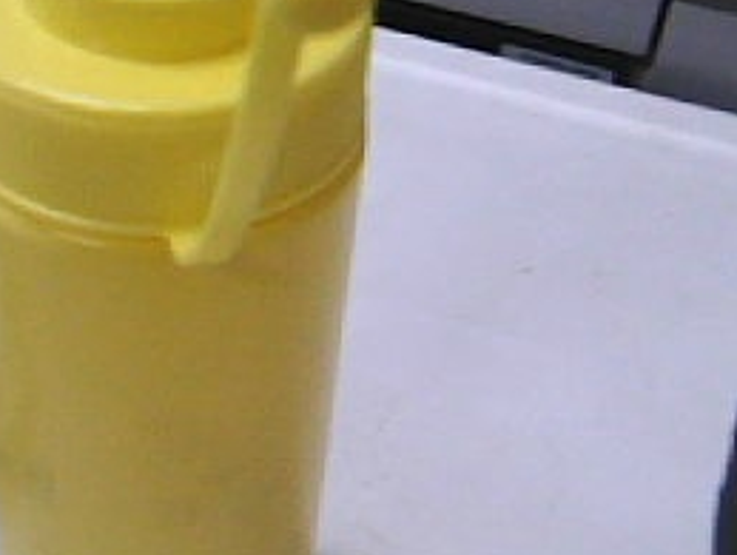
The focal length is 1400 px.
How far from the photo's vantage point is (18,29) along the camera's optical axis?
17.5 cm

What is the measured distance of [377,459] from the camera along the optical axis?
1.132 ft

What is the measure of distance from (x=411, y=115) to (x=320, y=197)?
0.865 feet

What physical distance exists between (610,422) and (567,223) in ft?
0.246

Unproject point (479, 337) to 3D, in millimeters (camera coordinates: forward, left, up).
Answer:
(379, -29, -16)

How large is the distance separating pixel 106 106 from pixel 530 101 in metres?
0.305

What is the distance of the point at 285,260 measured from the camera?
191 millimetres

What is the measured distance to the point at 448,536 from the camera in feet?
1.087

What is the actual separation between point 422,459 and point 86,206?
18.3 centimetres

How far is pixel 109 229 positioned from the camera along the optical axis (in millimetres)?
179

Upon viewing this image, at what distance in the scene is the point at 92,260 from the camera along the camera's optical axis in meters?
0.183

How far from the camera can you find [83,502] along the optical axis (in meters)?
0.218

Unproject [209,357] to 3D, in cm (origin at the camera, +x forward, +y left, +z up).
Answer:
(19.3, 2.2, -1.1)

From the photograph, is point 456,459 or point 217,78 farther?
point 456,459

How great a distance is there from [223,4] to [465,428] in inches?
7.93

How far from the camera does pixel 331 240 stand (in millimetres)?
198

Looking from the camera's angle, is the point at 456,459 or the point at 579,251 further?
the point at 579,251

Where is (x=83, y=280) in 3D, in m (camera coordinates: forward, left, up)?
(0.185, 0.038, 0.000)

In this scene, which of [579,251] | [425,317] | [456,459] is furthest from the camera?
[579,251]

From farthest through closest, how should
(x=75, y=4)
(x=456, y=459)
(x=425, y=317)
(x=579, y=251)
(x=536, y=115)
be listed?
(x=536, y=115), (x=579, y=251), (x=425, y=317), (x=456, y=459), (x=75, y=4)

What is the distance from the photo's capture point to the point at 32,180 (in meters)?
0.178

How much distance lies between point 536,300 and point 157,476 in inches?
7.87

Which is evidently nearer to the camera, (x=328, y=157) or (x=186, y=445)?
(x=328, y=157)
